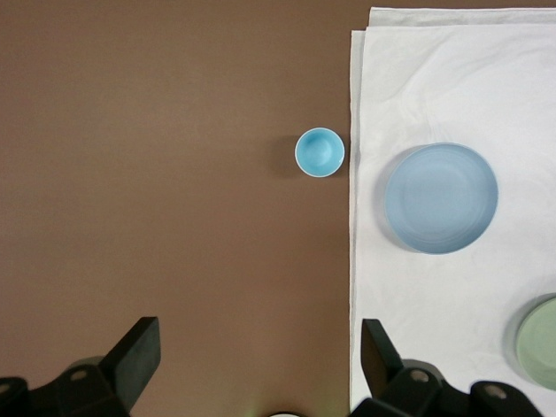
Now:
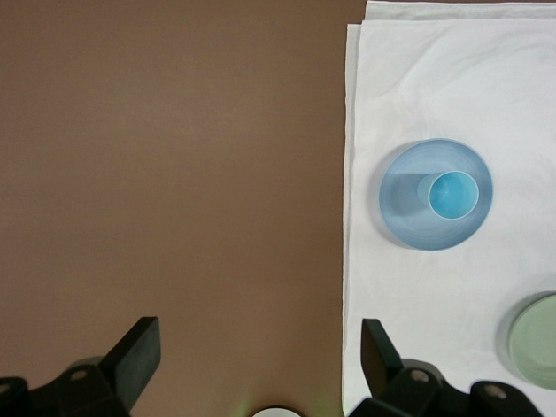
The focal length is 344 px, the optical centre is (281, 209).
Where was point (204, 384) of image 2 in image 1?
[212, 391]
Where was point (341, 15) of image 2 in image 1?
[345, 21]
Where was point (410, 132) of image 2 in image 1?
[415, 136]
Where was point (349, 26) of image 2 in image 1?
[353, 32]
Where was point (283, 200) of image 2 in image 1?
[290, 205]
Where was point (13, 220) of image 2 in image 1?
[19, 229]
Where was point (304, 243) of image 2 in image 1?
[310, 248]
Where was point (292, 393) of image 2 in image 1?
[300, 398]
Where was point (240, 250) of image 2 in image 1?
[247, 255]
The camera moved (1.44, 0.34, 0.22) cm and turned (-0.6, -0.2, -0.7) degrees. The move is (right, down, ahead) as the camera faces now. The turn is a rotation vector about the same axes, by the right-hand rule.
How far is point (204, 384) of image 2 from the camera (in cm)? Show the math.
Match in image 1: (212, 391)
Lens distortion: small
Corrected for the turn = (212, 391) rotated by (0.6, 0.2, 0.7) degrees = (211, 385)
Disparity in x = 211 - 204 = 7 px, too small to triangulate
Depth by eye ≈ 70.7 cm
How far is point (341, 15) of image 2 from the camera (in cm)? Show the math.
Match in image 1: (345, 21)
Lens distortion: small
Corrected for the turn = (345, 21) rotated by (0.6, 0.2, 0.7) degrees = (349, 17)
Disparity in x = 349 - 341 = 8 px, too small to triangulate
Depth by eye ≈ 56.9 cm
